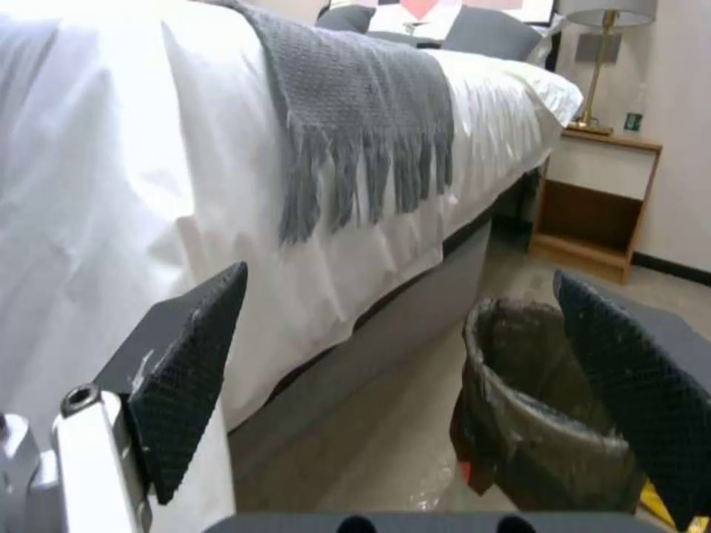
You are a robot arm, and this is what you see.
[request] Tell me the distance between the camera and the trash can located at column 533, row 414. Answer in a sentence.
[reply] The range from the camera to the trash can located at column 533, row 414 is 37.9 centimetres.
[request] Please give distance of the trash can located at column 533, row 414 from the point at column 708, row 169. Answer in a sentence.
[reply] Between the trash can located at column 533, row 414 and the point at column 708, row 169, the distance is 171.8 centimetres.
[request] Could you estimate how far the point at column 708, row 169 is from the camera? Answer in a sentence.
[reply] The range from the camera to the point at column 708, row 169 is 146.4 centimetres.
